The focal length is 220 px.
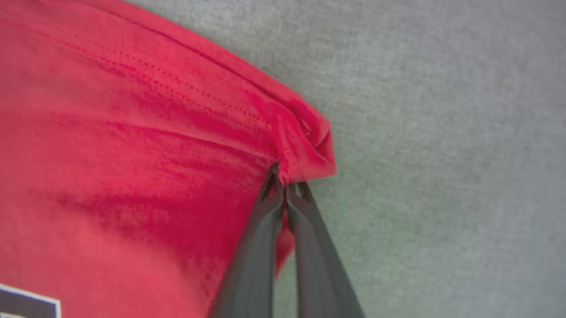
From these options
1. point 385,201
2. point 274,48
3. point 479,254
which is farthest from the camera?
point 479,254

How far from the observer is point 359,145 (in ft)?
0.34

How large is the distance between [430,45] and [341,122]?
2.17 inches

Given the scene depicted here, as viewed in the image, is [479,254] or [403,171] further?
[479,254]

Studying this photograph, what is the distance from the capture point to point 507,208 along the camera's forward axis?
130mm

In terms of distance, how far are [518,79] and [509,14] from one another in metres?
0.03

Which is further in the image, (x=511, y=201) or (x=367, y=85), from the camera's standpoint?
(x=511, y=201)

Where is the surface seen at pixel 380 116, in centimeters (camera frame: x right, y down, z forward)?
(4.7, -2.0, 10.2)

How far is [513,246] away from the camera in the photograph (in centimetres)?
14.1

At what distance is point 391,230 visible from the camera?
12.0cm

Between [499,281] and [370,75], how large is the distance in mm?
187

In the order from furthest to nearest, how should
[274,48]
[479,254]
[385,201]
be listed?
1. [479,254]
2. [385,201]
3. [274,48]

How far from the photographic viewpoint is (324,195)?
108mm

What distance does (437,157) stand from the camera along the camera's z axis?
0.368 feet

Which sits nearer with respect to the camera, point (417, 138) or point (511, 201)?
point (417, 138)

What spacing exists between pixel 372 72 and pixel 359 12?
0.03m

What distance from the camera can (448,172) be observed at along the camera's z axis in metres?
0.12

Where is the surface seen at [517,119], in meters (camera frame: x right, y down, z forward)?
(0.134, -0.021, 0.115)

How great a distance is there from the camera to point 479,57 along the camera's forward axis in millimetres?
103

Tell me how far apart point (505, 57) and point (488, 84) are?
0.02 metres

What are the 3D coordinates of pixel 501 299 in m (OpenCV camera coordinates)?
(0.175, 0.114, 0.159)

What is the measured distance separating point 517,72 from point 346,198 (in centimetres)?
11.5

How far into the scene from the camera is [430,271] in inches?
5.28
